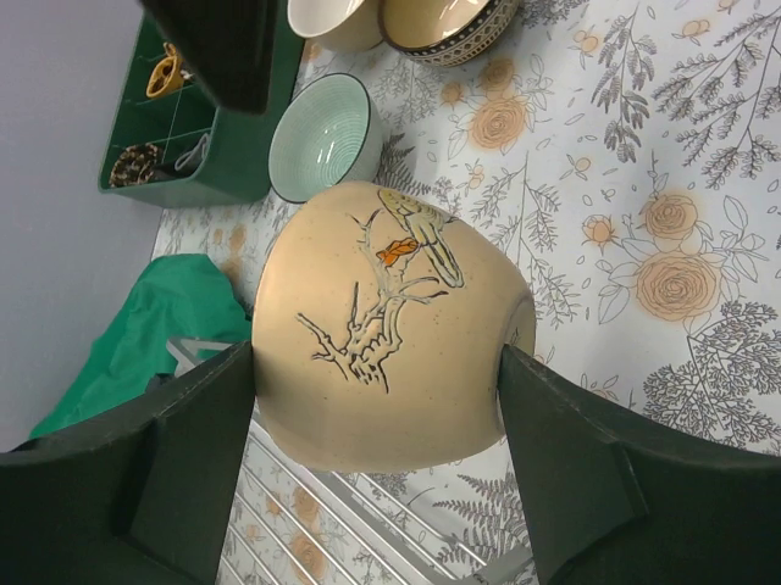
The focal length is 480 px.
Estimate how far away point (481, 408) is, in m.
0.139
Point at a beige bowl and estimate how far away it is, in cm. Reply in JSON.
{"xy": [388, 307], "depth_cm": 13.3}
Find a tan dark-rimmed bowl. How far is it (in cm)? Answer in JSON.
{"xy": [408, 21], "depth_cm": 37.7}
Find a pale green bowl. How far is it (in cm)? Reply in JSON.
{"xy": [326, 143], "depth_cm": 43.0}
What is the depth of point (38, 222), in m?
0.549
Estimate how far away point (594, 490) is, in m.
0.081
